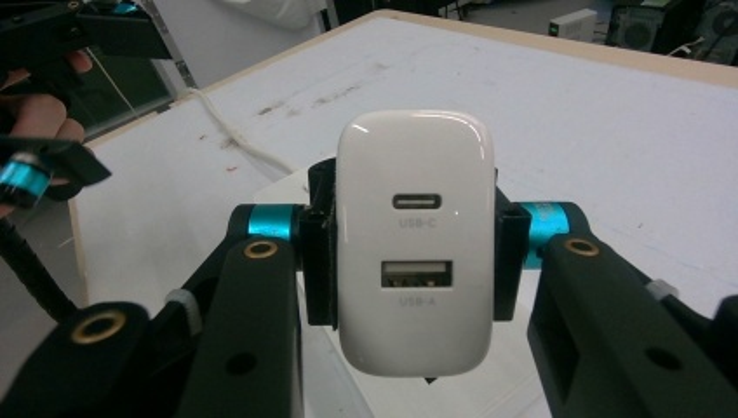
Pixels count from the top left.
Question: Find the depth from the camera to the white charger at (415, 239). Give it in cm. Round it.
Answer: roughly 8 centimeters

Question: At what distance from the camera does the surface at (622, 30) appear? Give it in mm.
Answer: roughly 1300 millimeters

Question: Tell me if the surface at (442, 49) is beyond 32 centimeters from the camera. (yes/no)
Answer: yes

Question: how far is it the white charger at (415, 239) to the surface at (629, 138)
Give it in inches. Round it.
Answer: roughly 12 inches

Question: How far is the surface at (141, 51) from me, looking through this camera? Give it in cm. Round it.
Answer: roughly 21 centimeters

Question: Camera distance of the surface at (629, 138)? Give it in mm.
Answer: roughly 294 millimeters

